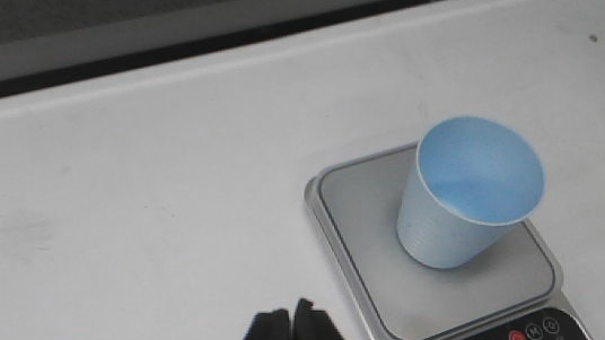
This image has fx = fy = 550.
**how wide the cup near 475,182 is (millimeters)? Number only.**
98

